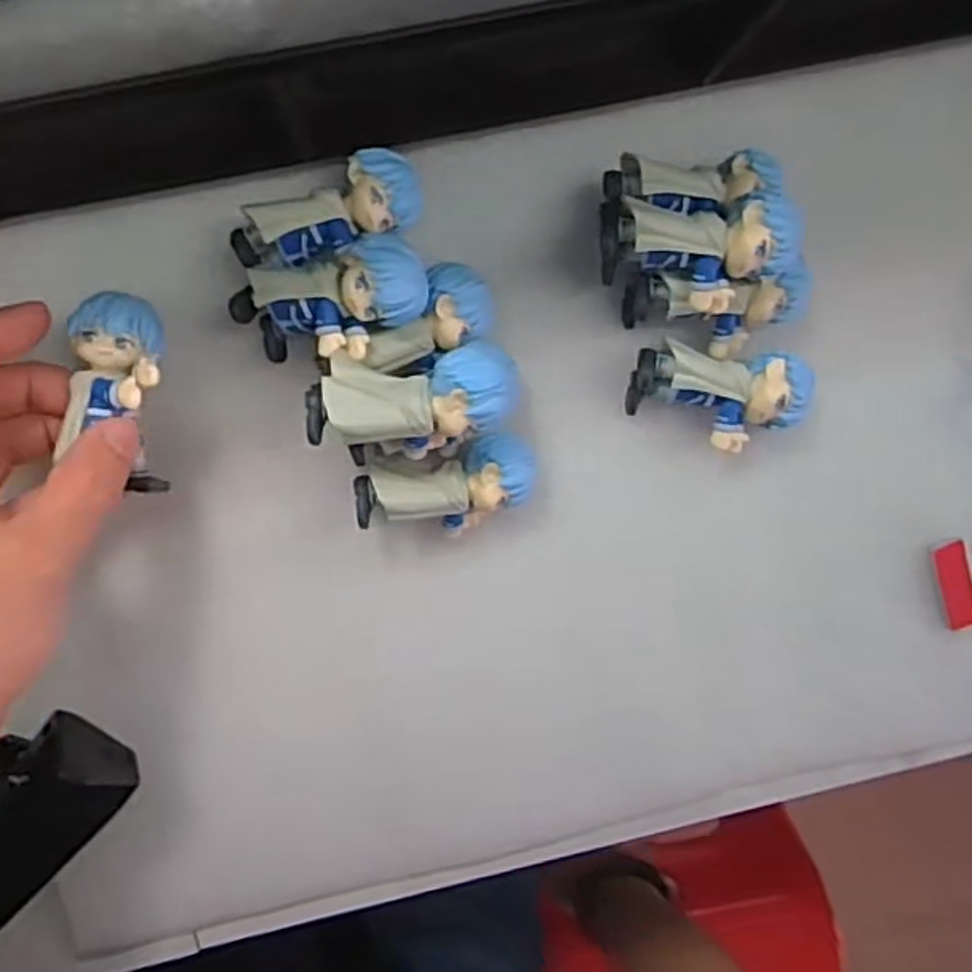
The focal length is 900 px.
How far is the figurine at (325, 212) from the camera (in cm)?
29.9
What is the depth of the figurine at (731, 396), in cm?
32.1
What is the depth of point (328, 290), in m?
0.280
